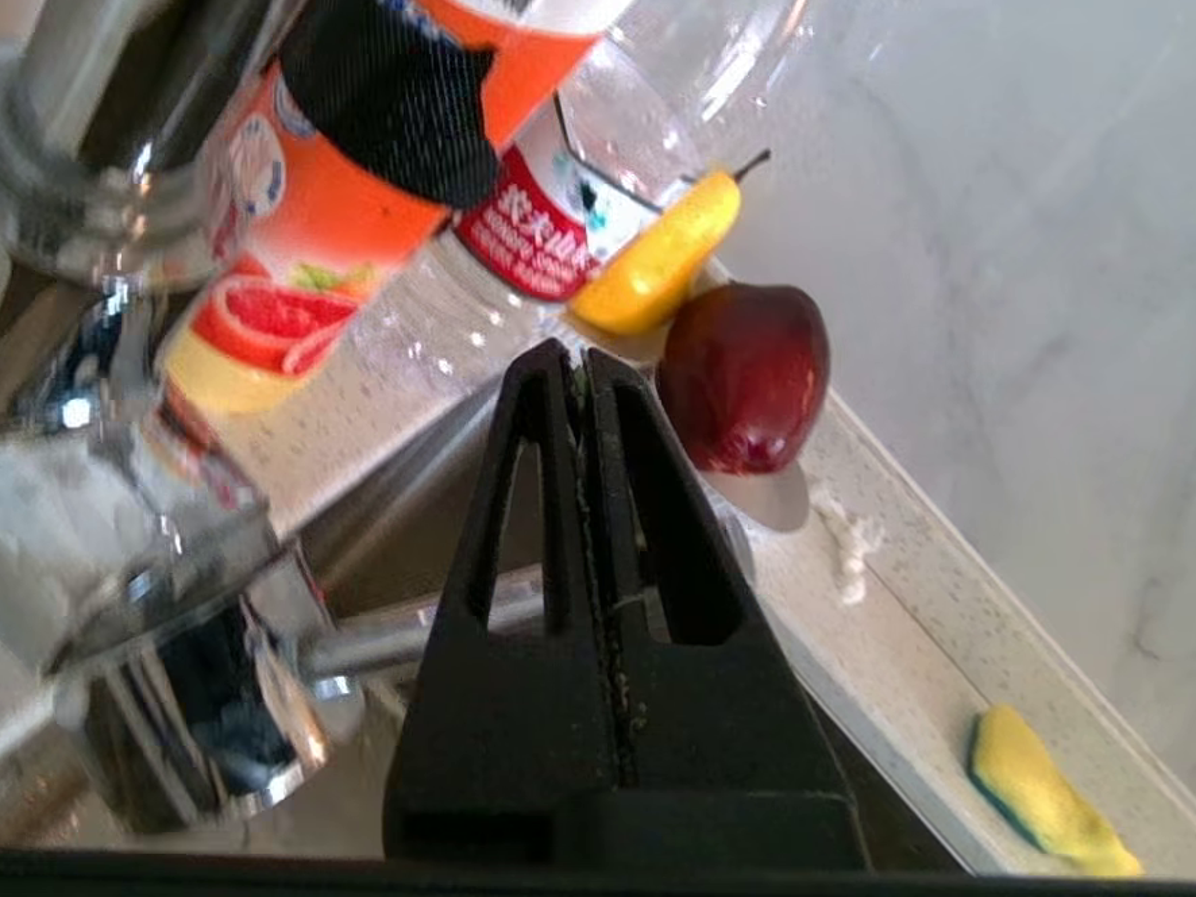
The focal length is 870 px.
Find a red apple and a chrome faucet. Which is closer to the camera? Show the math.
Red apple: pixel (745, 377), depth: about 36.5 cm
Chrome faucet: pixel (70, 331), depth: about 11.5 cm
Depths: 11.5 < 36.5
Closer to the camera: chrome faucet
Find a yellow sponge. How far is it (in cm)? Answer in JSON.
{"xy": [1042, 795], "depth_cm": 38.9}
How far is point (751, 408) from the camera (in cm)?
36.4
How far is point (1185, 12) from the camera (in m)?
0.332
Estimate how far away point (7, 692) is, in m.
0.169
